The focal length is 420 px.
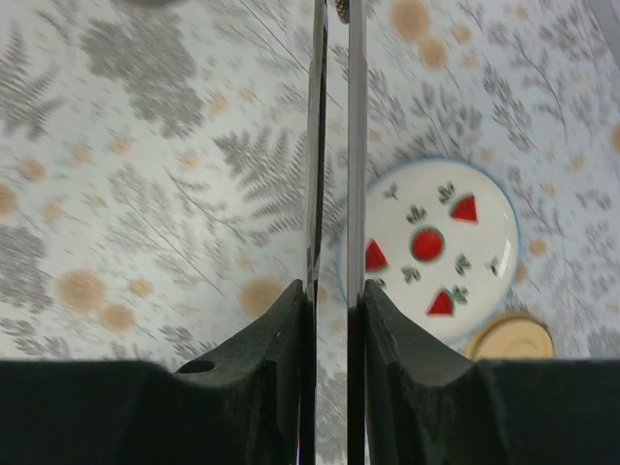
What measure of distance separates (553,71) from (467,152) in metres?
0.130

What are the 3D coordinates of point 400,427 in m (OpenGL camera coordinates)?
(0.014, -0.029, -0.062)

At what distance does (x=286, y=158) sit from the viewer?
1.356ft

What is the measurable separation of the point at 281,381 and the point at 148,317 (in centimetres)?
37.4

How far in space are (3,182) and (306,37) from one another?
30.1cm

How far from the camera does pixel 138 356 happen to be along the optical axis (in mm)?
428

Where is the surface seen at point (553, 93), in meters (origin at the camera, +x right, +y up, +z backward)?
(0.266, 0.152, -0.440)

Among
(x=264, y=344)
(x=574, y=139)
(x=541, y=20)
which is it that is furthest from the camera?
(x=574, y=139)

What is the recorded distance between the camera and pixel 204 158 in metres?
0.403

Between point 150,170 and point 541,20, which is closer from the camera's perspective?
point 150,170

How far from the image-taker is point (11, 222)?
390 millimetres

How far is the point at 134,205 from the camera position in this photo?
0.402 meters

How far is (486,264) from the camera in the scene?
45.5cm

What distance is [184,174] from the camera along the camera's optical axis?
15.88 inches

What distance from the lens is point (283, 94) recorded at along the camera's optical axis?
1.320 ft

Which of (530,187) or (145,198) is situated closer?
(145,198)

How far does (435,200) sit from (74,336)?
1.262 feet

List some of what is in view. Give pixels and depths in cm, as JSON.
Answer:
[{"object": "tan round disc", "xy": [508, 339], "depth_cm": 47.3}, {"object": "white plate", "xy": [494, 218], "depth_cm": 44.5}]
